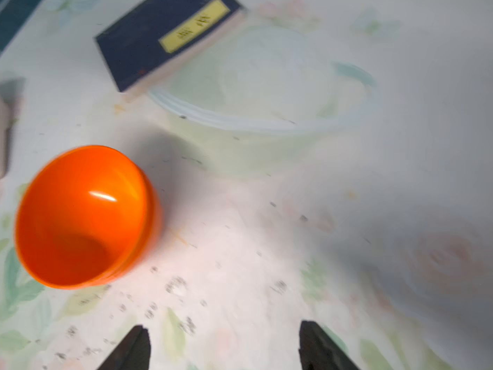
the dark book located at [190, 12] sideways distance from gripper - Left by 41 millimeters.
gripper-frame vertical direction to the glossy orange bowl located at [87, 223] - Down.
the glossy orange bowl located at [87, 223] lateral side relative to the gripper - Left.
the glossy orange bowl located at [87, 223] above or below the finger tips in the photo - Above.
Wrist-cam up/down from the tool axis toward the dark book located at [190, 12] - Up.
